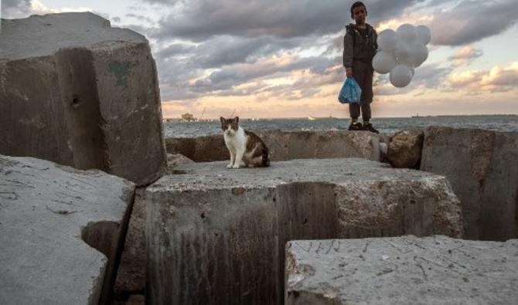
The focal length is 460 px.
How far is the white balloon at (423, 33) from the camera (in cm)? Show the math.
Endpoints: (422, 25), (425, 45)
True size ≈ 33.5 cm
Size in pixels = √((425 − 422)² + (45 − 25)²) = 20 px
Distance from the camera = focal length × true size / size in pixels = 460 × 33.5 / 20 = 770.5 cm
